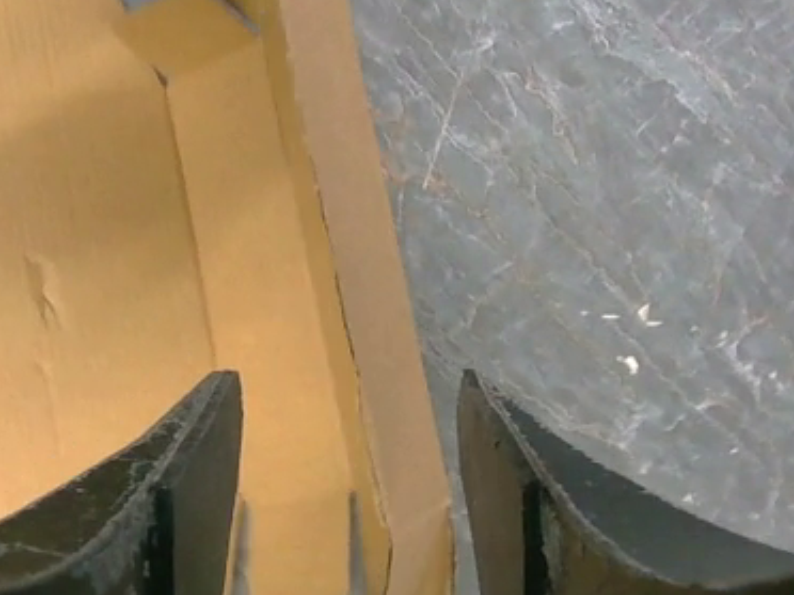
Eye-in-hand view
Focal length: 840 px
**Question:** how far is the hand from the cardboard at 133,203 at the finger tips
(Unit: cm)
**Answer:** 21.3 centimeters

